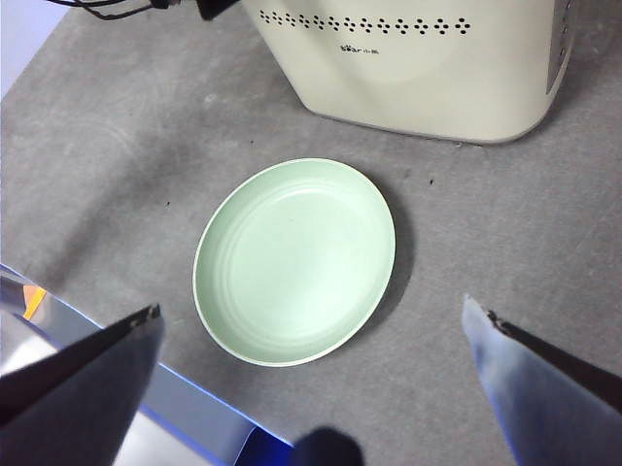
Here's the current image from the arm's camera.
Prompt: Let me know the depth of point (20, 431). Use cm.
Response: Approx. 7.4 cm

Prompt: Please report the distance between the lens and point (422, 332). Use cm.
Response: Approx. 34.9 cm

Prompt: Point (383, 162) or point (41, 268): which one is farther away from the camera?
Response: Point (41, 268)

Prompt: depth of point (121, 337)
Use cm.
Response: Approx. 10.4 cm

